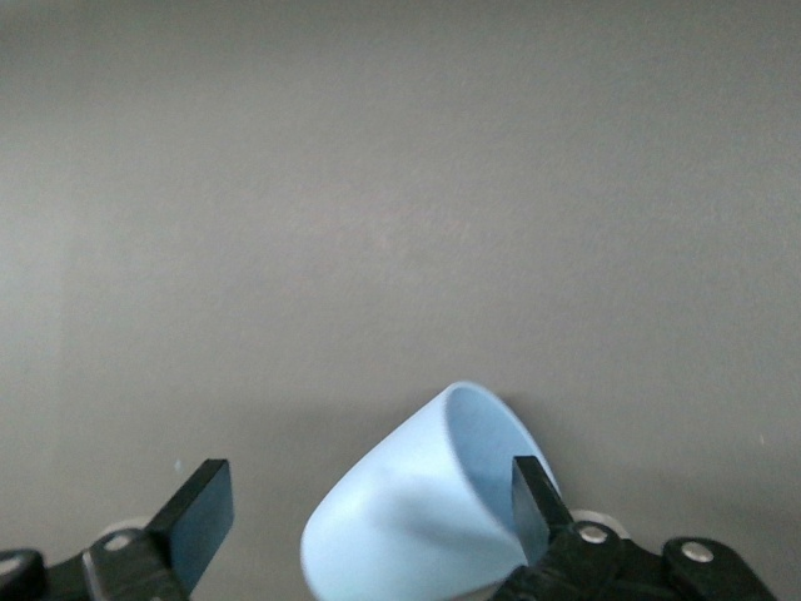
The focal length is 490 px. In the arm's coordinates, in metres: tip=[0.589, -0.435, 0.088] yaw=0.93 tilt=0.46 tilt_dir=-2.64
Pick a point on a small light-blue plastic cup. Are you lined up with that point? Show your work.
Small light-blue plastic cup: at (419, 513)
Spot straight below the gripper: (392, 479)
Error right in the picture ≈ 0.011 m
Error up in the picture ≈ -0.011 m
Picture right, in the arm's axes = (cos(yaw), sin(yaw)) = (cos(0.93), sin(0.93)) = (0.598, 0.802)
Picture up, in the arm's axes = (-sin(yaw), cos(yaw)) = (-0.802, 0.598)
Move = error right · picture right + error up · picture up = 0.011 · (0.598, 0.802) + (-0.011) · (-0.802, 0.598) = (0.015, 0.002) m
New position = tip + move = (0.589, -0.435) + (0.015, 0.002) = (0.604, -0.433) m
Length of the move = √(0.015² + 0.002²) = 0.015 m
Lined up (within 0.02 m)? 0.015 < 0.02, so yes
